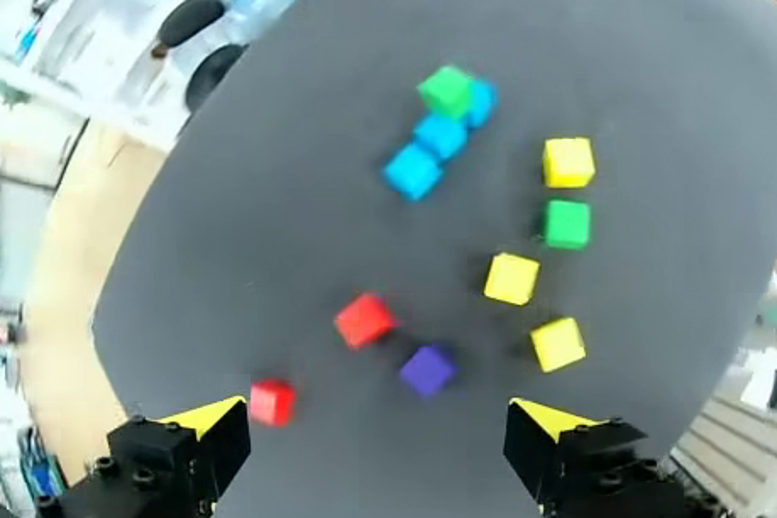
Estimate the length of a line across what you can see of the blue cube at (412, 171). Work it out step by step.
Actual size ≈ 3.9 cm
Edge pixels: (396, 188), (430, 155)
Size in pixels = √((430 - 396)² + (188 - 155)²) = 47 px
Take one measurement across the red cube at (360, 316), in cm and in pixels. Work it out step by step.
Actual size ≈ 3.5 cm
Edge pixels: (350, 303), (376, 338)
Size in pixels = √((376 - 350)² + (338 - 303)²) = 44 px
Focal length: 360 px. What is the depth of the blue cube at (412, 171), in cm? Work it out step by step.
Depth = focal length × actual size / size in pixels = 360 × 3.9 / 47 = 29.9 cm
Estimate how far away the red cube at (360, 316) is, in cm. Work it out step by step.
Depth = focal length × actual size / size in pixels = 360 × 3.5 / 44 = 28.6 cm
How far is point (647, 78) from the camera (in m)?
0.236
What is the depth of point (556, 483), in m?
0.068
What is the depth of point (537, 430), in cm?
8.3
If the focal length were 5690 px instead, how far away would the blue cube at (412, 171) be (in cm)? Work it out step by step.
Depth = focal length × actual size / size in pixels = 5690 × 3.9 / 47 = 472.1 cm
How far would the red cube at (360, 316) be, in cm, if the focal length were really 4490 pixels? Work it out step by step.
Depth = focal length × actual size / size in pixels = 4490 × 3.5 / 44 = 357.2 cm
